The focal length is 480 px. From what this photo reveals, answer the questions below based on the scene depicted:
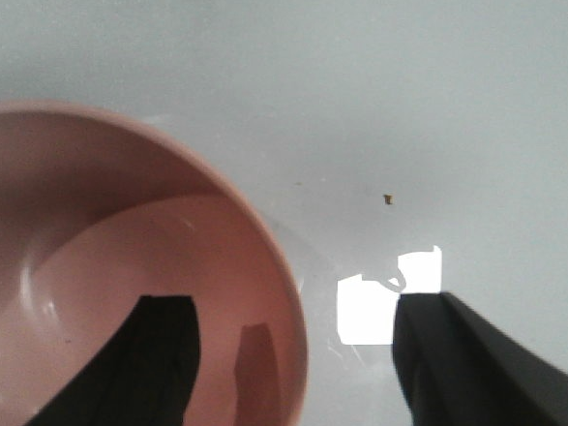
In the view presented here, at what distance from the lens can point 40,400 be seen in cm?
18.2

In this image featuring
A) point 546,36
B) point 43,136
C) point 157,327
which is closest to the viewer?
point 157,327

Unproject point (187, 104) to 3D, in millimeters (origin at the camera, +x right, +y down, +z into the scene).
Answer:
(-35, -40, 173)

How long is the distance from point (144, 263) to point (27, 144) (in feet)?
0.19

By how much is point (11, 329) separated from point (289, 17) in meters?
0.15

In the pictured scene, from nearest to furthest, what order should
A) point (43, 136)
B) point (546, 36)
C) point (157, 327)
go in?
point (157, 327), point (43, 136), point (546, 36)

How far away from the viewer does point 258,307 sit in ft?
0.57

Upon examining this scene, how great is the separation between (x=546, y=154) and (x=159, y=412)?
156 mm

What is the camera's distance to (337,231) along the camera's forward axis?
17.8 centimetres

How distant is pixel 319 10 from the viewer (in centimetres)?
16.6

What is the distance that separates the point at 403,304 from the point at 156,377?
0.177 feet

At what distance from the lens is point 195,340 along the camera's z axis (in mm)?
107

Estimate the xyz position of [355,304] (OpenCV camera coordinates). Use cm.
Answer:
(2.7, 3.5, 18.3)

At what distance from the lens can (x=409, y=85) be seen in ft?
0.55

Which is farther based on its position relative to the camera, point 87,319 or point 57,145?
point 87,319

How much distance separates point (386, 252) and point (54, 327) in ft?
0.41

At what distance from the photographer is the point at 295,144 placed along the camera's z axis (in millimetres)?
174

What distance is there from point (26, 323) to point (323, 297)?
10.8 cm

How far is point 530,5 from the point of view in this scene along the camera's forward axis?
16.3 cm

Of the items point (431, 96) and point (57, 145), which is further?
point (431, 96)

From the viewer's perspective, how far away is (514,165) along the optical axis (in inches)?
6.77

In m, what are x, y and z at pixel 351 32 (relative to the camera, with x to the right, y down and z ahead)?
(0.024, -0.063, 0.166)

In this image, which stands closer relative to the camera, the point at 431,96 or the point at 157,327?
the point at 157,327
